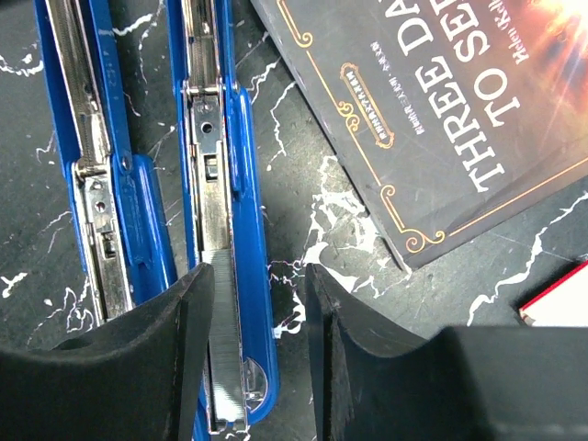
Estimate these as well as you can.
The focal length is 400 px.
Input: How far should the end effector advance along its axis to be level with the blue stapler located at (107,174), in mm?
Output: 34
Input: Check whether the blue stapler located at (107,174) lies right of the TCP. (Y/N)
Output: N.
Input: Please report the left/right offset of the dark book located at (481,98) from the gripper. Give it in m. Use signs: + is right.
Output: +0.094
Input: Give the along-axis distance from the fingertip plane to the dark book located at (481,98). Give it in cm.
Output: 6.4
